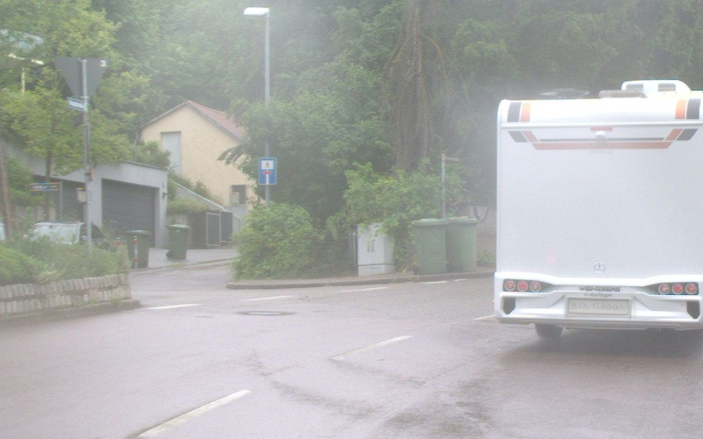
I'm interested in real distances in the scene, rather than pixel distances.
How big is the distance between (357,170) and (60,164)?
21895 millimetres

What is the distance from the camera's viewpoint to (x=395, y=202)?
3659 cm

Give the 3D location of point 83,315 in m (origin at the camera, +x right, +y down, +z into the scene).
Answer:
(-3.37, 1.20, 22.96)

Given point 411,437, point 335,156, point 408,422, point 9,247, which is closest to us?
point 411,437

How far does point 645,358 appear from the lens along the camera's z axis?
1795cm

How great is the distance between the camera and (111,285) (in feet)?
79.8

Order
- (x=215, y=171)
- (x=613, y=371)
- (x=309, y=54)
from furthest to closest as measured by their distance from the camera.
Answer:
(x=215, y=171), (x=309, y=54), (x=613, y=371)

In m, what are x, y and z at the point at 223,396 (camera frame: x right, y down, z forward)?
(-1.01, 1.40, 14.51)

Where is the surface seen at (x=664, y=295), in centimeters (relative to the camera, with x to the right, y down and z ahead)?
(299, 72, 1744)

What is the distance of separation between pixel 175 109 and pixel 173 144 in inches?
57.7

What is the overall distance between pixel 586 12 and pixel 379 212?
6198mm

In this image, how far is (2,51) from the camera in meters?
24.5

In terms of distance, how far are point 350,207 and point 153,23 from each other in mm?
37016

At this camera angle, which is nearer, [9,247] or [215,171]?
[9,247]

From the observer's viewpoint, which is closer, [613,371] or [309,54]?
[613,371]

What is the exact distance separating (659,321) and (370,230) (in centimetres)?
1956

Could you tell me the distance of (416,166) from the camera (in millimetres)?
38257

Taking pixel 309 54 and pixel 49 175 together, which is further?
pixel 309 54

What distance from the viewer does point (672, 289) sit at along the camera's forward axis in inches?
688

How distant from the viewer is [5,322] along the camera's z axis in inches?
818

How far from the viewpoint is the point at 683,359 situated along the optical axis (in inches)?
698

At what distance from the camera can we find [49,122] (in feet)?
174

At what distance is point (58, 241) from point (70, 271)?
1.72 metres
